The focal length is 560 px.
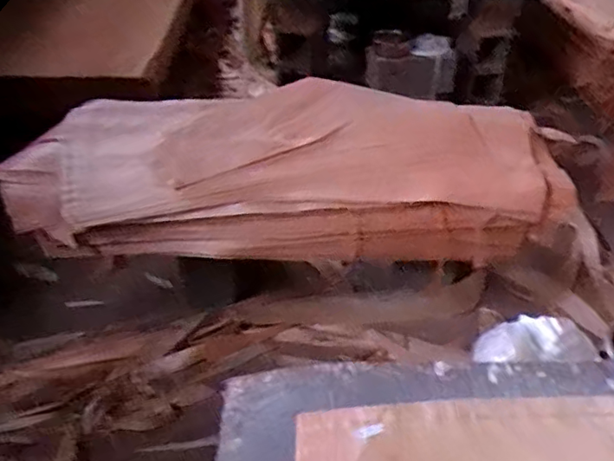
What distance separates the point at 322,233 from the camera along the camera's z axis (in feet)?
5.268

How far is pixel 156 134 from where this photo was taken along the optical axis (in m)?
1.676

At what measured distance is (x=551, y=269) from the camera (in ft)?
7.034

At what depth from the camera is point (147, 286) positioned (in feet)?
7.064

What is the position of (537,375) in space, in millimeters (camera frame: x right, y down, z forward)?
(351, 221, 840)

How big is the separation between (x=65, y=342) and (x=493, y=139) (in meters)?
1.519

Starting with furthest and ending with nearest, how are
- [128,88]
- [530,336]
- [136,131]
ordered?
[128,88] > [136,131] > [530,336]

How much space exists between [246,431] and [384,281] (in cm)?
122.3

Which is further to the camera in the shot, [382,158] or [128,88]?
[128,88]

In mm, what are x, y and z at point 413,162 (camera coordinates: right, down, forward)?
(311, -199, 1629)

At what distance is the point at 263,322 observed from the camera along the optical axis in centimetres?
197.2

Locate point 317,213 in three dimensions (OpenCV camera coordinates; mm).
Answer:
(30, -47, 1559)

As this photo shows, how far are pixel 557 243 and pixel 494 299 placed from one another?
412 millimetres

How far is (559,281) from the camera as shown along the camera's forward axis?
2142 mm

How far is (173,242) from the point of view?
1626 millimetres

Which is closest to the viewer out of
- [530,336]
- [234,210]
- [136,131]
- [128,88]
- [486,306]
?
[530,336]

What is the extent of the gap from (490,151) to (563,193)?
24.1 cm

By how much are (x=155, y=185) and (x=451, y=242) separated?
873 mm

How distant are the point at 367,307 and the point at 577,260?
2.868 ft

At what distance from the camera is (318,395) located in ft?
2.685

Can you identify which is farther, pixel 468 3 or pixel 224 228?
pixel 468 3

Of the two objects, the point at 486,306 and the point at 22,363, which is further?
the point at 486,306

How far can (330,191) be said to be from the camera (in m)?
1.569
